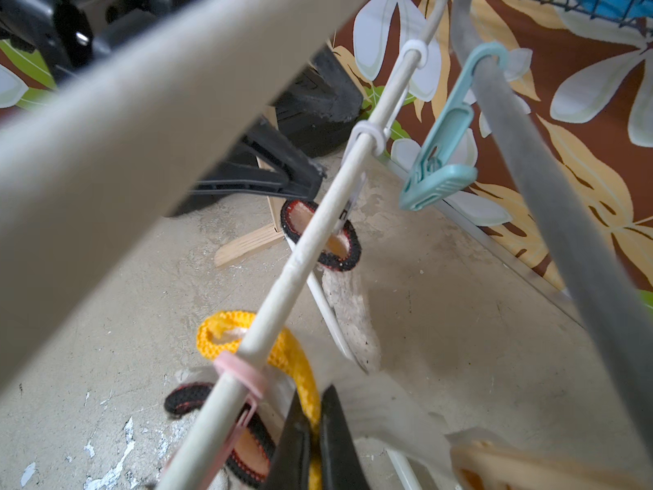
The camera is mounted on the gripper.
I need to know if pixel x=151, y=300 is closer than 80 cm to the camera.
Yes
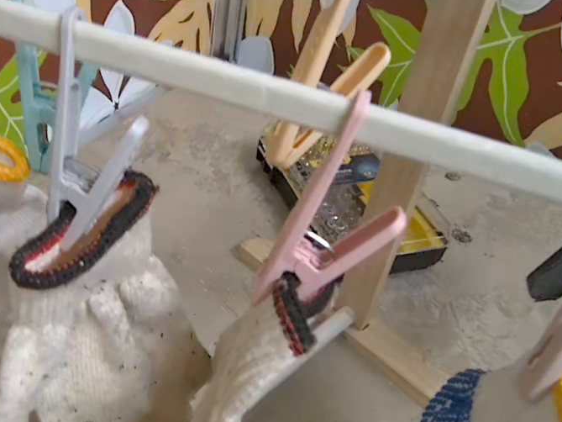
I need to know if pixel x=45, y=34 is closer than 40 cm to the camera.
Yes
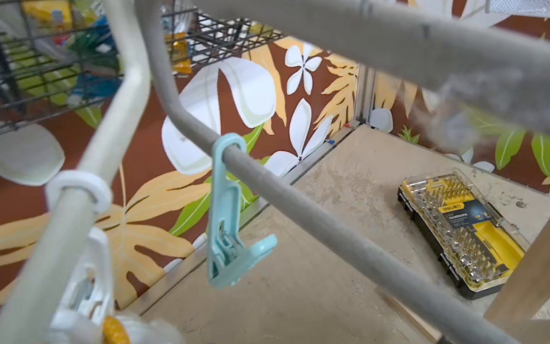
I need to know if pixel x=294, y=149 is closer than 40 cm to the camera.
No
